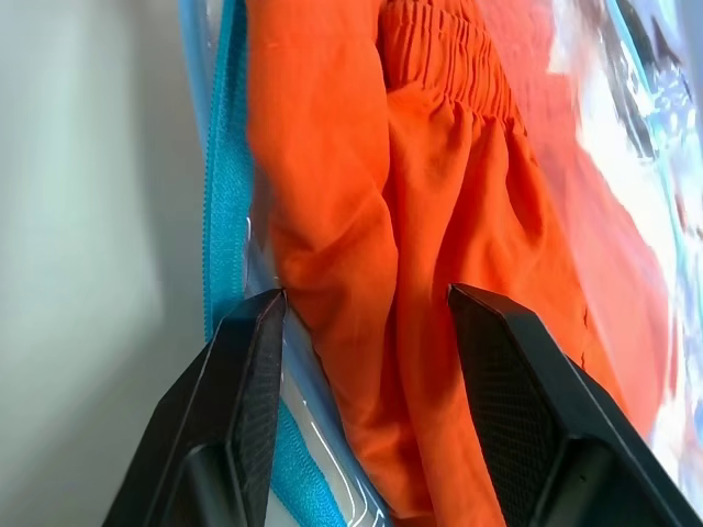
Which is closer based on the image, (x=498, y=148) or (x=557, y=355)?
(x=557, y=355)

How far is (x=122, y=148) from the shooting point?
93 mm

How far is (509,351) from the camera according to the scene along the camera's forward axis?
0.071 metres

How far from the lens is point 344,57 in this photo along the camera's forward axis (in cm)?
9.0

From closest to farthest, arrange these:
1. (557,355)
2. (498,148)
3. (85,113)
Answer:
(557,355)
(85,113)
(498,148)

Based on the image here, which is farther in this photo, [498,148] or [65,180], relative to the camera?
[498,148]

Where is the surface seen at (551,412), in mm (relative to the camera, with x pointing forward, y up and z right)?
(60, -21, 29)

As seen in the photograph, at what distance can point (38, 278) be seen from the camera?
82 millimetres

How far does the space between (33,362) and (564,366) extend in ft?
0.301

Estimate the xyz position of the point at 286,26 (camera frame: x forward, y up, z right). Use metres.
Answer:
(0.080, 0.044, -0.011)

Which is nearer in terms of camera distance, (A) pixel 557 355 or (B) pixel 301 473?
(A) pixel 557 355

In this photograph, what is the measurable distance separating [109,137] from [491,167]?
0.340 feet

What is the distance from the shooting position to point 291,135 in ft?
0.272

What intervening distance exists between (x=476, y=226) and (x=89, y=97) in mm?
100

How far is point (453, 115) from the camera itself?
0.416 ft

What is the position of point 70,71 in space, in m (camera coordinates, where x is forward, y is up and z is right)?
(0.093, 0.042, -0.059)

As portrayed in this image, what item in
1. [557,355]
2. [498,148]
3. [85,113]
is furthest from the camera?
[498,148]

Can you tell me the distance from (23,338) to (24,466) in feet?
0.072

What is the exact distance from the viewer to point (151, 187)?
9.3 centimetres

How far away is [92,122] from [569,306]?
0.161 metres

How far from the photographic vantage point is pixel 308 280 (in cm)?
9.4

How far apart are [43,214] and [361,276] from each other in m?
0.065

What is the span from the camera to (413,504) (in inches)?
4.23
